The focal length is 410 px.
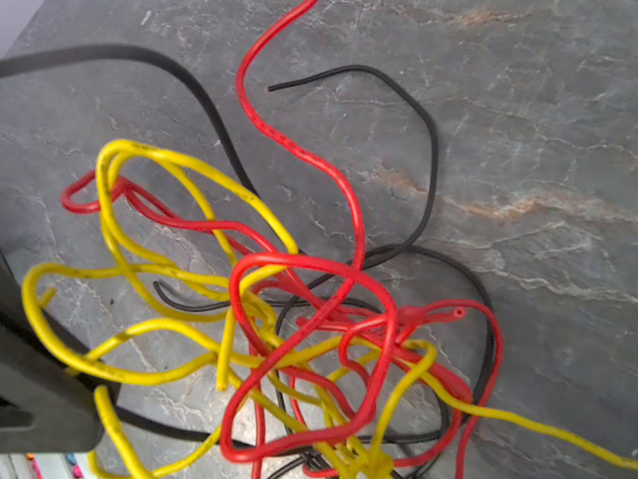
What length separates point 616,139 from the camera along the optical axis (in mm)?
213

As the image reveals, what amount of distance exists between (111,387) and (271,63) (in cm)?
25.1

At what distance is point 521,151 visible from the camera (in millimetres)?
225

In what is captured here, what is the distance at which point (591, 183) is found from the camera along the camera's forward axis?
8.27 inches

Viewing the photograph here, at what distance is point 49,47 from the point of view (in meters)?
0.41

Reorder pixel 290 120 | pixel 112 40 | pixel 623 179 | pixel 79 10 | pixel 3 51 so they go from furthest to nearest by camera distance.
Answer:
pixel 3 51
pixel 79 10
pixel 112 40
pixel 290 120
pixel 623 179

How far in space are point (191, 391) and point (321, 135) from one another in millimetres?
170

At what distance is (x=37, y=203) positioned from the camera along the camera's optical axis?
341 mm

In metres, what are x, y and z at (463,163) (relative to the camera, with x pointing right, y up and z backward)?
(0.075, 0.037, -0.233)

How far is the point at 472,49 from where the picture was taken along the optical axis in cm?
25.2

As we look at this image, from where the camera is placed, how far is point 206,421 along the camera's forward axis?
0.753ft

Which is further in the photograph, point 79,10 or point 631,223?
point 79,10

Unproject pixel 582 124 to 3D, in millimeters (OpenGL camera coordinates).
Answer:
(126, 51, -220)

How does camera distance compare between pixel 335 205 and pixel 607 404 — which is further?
pixel 335 205

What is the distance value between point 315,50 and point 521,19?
120 millimetres

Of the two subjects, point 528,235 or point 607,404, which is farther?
point 528,235

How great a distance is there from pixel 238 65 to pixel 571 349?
0.872 ft

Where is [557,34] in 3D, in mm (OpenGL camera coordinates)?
(122, 99, -239)

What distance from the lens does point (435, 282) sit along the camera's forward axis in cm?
21.6

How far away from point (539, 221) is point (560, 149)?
36 millimetres

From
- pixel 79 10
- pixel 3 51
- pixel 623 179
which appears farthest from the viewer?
pixel 3 51

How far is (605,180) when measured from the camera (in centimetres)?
20.9

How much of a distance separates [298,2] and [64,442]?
30.2 centimetres
